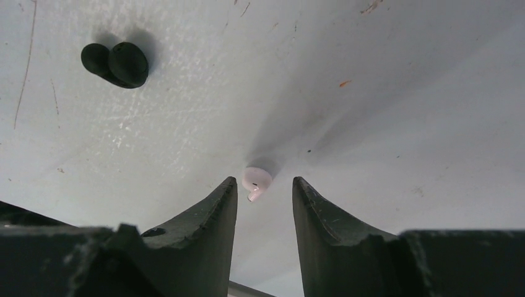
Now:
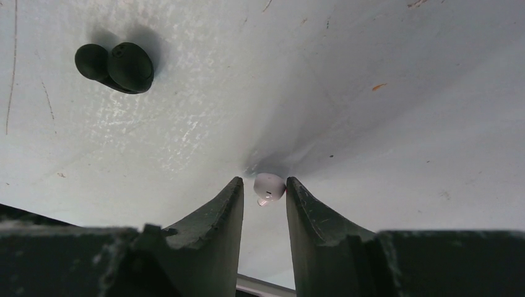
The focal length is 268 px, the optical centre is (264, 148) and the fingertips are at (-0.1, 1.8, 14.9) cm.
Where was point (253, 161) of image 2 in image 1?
[239, 155]
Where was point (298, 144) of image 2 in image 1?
[279, 138]
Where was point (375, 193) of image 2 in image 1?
[353, 189]
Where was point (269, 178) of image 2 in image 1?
[254, 171]
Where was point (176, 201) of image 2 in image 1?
[168, 198]
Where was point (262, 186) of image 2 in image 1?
[249, 178]
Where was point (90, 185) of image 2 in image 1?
[87, 181]
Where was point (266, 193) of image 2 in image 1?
[253, 186]
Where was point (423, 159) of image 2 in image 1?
[393, 154]
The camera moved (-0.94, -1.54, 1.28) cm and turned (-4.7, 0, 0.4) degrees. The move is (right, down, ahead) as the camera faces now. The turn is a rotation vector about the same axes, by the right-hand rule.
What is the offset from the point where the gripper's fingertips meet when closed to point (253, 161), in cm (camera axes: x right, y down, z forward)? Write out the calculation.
In image 1: (239, 155)
Lens distortion: small
Corrected for the turn = (239, 155) rotated by (4.7, 0, -0.4) degrees = (239, 133)
Parallax in y = 133 - 161 = -28 px
Pixels from centre = 133 - 148 = -15 px
Depth = (focal length * move down - pixels from centre * move ahead) / parallax = (268 * (-1.54) - (-15) * 1.28) / (-28) = (-412.72 - (-19.2)) / (-28) = -393.52 / (-28) = 14.1 cm
Right of the camera = (x - centre x) * depth / focal length = (253 - 264) * 14.1 / 268 = -0.6 cm
Down from the camera = (y - centre y) * depth / focal length = (161 - 148) * 14.1 / 268 = 0.7 cm
Offset = (right, down, depth) - fingertips = (-0.6, 0.7, 14.1) - (-0.1, 1.8, 14.9) = (-0.5, -1.1, -0.8) cm
If I closed now, would that point be between the fingertips? maybe
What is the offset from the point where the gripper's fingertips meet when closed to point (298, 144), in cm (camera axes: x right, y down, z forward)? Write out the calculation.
In image 1: (279, 138)
Lens distortion: small
Corrected for the turn = (279, 138) rotated by (4.7, 0, -0.4) degrees = (279, 116)
Parallax in y = 116 - 144 = -28 px
Pixels from centre = 116 - 148 = -32 px
Depth = (focal length * move down - pixels from centre * move ahead) / parallax = (268 * (-1.54) - (-32) * 1.28) / (-28) = (-412.72 - (-40.96)) / (-28) = -371.76 / (-28) = 13.3 cm
Right of the camera = (x - centre x) * depth / focal length = (298 - 264) * 13.3 / 268 = 1.7 cm
Down from the camera = (y - centre y) * depth / focal length = (144 - 148) * 13.3 / 268 = -0.2 cm
Offset = (right, down, depth) - fingertips = (1.7, -0.2, 13.3) - (-0.1, 1.8, 14.9) = (1.8, -2.0, -1.6) cm
If I closed now, would that point be between the fingertips? no
